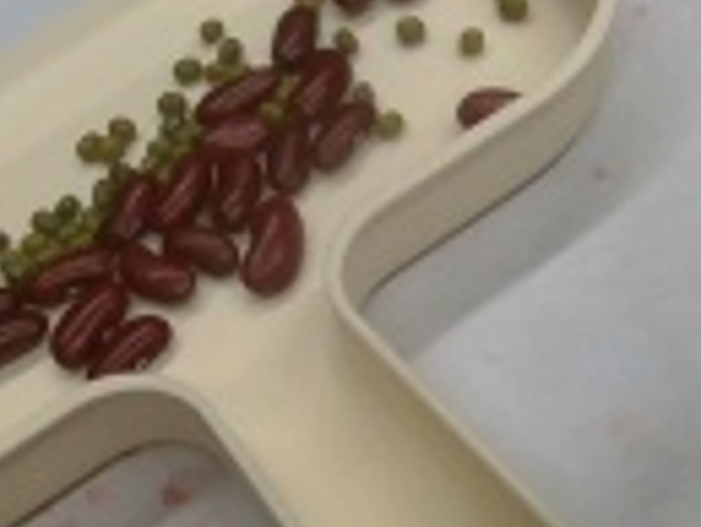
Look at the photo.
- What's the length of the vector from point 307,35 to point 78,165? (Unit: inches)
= 1.9
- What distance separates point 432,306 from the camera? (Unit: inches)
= 7.1
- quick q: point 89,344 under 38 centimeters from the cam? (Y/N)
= Y
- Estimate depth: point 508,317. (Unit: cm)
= 17.8
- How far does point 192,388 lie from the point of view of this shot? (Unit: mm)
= 180
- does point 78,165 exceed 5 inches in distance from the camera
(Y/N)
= Y
